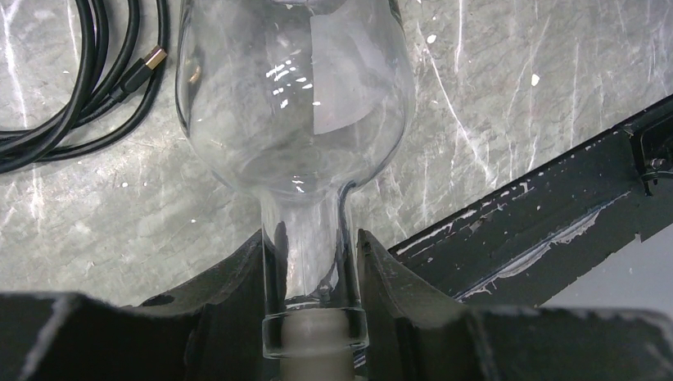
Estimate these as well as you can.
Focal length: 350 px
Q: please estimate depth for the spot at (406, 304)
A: Looks like 2.8 inches.
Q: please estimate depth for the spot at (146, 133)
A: Looks like 8.3 inches.
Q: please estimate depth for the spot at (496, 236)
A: Looks like 11.9 inches.
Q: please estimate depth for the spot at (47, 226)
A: Looks like 7.8 inches.
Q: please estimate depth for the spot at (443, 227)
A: Looks like 11.3 inches.
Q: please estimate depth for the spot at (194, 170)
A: Looks like 8.7 inches.
